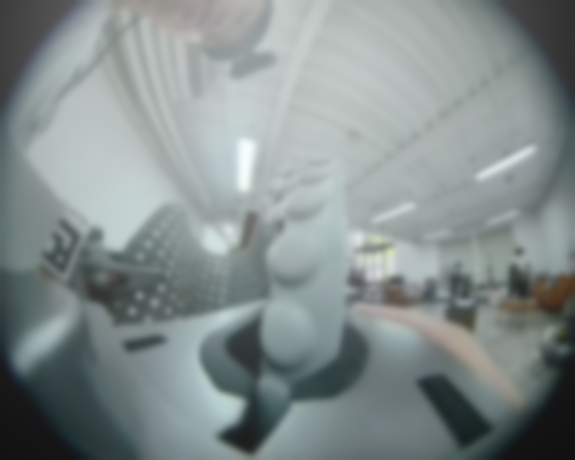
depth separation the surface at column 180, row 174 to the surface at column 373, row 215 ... 1.54 m
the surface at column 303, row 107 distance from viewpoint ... 1.11 m
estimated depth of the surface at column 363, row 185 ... 2.10 m
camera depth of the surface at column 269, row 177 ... 2.38 m
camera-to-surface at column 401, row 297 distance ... 3.80 m
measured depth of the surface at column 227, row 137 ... 1.36 m
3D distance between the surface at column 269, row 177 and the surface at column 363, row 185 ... 1.68 m
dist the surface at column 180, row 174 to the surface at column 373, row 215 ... 4.55 m
